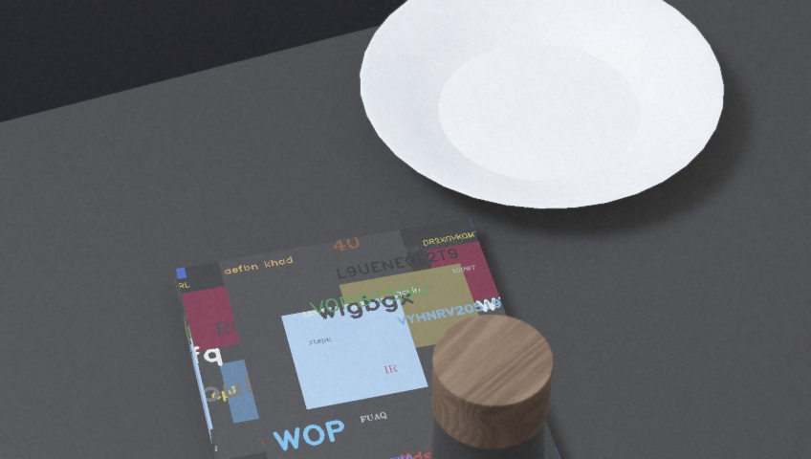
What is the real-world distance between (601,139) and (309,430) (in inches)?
9.04

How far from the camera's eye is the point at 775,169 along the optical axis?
100.2 centimetres

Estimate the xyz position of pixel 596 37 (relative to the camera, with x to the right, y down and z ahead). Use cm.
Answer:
(9.6, -9.7, 105.7)

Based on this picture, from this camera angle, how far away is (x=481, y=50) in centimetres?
105.5

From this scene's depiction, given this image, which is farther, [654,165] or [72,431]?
[654,165]

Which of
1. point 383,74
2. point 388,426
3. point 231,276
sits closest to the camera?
point 388,426

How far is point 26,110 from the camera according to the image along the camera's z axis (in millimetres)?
1243

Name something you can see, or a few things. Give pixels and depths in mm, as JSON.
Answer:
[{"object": "plate", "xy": [542, 96], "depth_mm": 1032}]

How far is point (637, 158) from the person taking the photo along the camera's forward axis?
99.5 centimetres

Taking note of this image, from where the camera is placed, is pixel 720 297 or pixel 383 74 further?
pixel 383 74

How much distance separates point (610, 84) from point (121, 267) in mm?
261

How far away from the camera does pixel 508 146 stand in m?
1.007

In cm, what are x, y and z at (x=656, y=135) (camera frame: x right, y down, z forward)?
(12.1, -4.5, 100.6)

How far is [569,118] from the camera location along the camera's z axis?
1.021 meters

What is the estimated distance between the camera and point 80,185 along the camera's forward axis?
99.4 cm

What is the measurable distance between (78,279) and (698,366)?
0.923ft

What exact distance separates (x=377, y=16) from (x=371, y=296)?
404 mm

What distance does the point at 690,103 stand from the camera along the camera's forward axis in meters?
1.011
